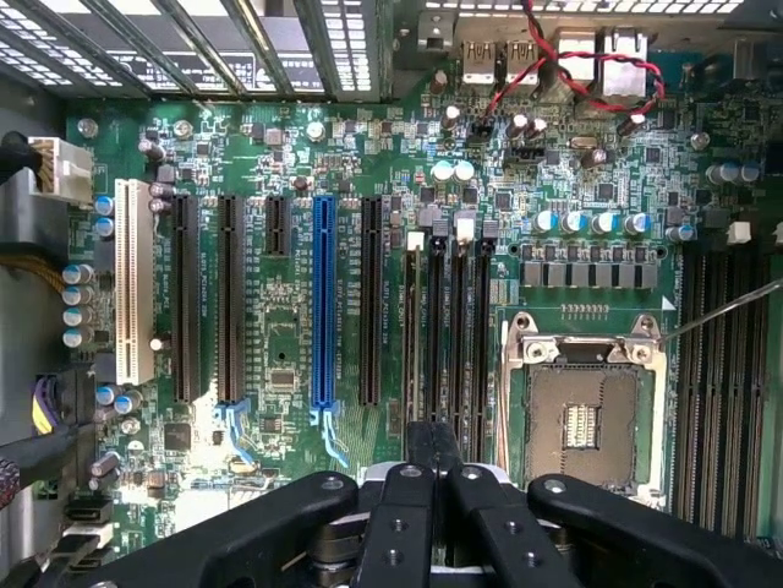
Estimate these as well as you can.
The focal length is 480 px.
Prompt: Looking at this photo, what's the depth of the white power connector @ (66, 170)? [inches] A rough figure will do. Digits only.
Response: 7

